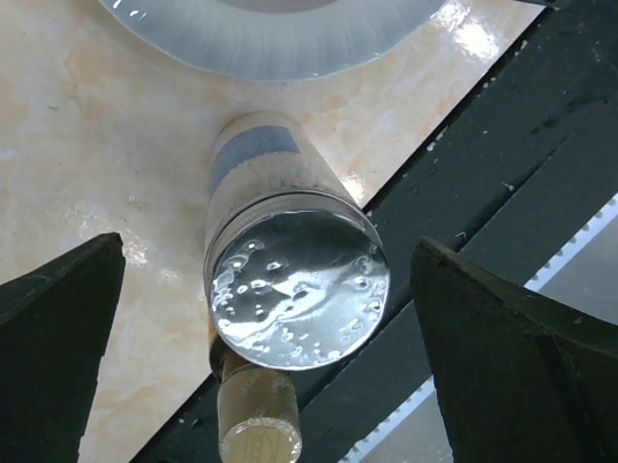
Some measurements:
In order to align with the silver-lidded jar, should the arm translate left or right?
right
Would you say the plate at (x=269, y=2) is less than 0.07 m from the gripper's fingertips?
No
